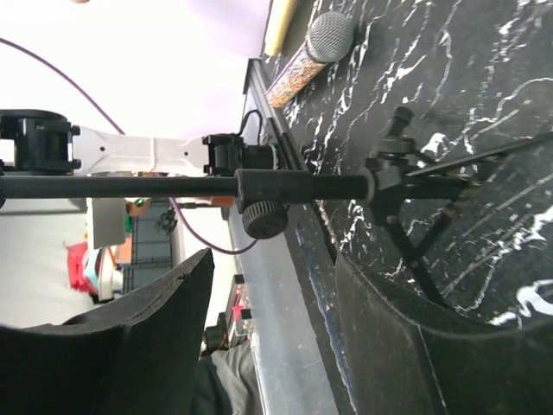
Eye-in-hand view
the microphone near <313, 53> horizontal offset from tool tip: 0.042 metres to the right.
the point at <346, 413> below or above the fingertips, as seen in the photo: Below.
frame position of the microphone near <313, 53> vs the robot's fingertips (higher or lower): Higher.
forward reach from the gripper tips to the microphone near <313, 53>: 0.302 metres.
